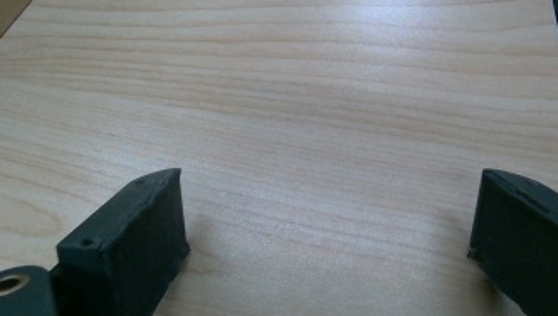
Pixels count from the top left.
depth reading for the spot at (263, 96) (meters): 0.128
the spot at (486, 42) range from camera (meters): 0.134
larger camera distance the spot at (342, 173) or the spot at (338, 52): spot at (338, 52)
range the spot at (342, 173) to the spot at (338, 52) (meters): 0.051
lens-to-spot at (353, 163) distance (meters): 0.112
the spot at (313, 231) range from camera (meters): 0.102
distance camera to the spot at (387, 242) (meters): 0.099
